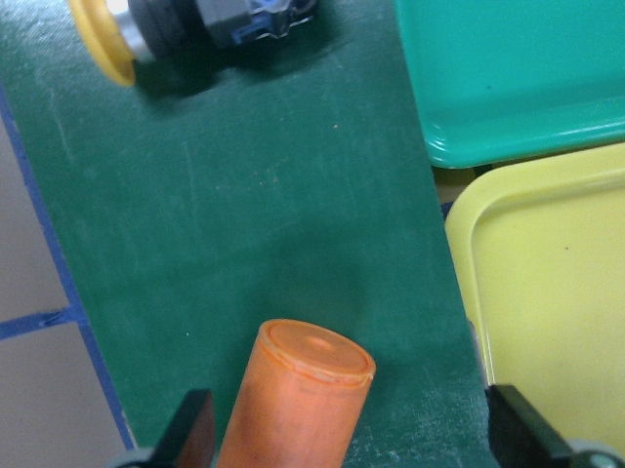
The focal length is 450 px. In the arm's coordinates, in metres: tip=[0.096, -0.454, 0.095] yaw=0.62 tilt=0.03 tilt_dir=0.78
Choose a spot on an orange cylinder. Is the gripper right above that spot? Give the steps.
Orange cylinder: at (309, 375)
Where the gripper would land: (347, 397)
Error right in the picture ≈ -0.013 m
Error up in the picture ≈ 0.016 m
Picture right, in the arm's axes = (cos(yaw), sin(yaw)) = (cos(0.62), sin(0.62)) = (0.814, 0.581)
Picture up, in the arm's axes = (-sin(yaw), cos(yaw)) = (-0.581, 0.814)
Move = error right × picture right + error up × picture up = -0.013 × (0.814, 0.581) + 0.016 × (-0.581, 0.814) = (-0.020, 0.005) m
Goal = tip + move = (0.096, -0.454) + (-0.020, 0.005) = (0.076, -0.449) m
Distance to move = √((-0.020)² + 0.005²) = 0.021 m
Lined up (within 0.02 m)? 0.021 ≥ 0.02, so no
